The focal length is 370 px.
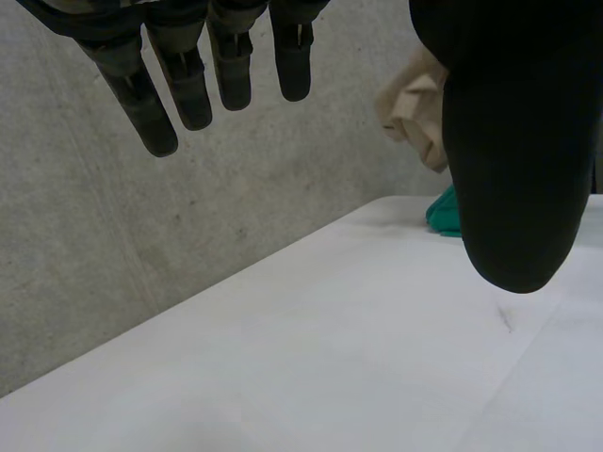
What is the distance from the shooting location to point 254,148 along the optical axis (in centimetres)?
77.2

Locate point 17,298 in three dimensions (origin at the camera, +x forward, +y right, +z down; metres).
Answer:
(0.543, -0.423, 0.104)

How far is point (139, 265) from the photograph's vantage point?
0.648 m

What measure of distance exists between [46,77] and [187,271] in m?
0.380

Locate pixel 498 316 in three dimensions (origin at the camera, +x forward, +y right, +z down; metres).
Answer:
(0.410, 0.219, 0.098)

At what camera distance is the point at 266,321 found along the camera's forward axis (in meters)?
0.540

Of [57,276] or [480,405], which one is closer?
[480,405]

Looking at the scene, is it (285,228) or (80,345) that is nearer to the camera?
(80,345)

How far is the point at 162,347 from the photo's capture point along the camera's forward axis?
1.820ft

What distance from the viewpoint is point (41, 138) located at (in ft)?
1.795

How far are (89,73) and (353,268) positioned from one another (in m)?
0.529

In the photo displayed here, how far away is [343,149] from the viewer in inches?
36.55

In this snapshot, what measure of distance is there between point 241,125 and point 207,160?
0.345 feet

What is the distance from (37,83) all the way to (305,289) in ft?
1.671

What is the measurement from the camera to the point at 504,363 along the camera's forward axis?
0.345m

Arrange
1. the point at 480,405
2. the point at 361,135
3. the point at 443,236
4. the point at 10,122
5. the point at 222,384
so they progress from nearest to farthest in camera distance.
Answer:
1. the point at 480,405
2. the point at 222,384
3. the point at 10,122
4. the point at 443,236
5. the point at 361,135

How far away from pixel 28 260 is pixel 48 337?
12.5 cm

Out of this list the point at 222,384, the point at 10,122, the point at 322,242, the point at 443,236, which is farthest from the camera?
the point at 322,242

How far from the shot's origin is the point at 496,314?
0.416 meters

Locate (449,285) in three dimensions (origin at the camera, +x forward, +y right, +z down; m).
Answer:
(0.496, 0.198, 0.076)

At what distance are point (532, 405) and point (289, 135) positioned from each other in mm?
670

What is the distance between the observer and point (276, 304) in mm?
583

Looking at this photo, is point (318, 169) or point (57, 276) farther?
point (318, 169)
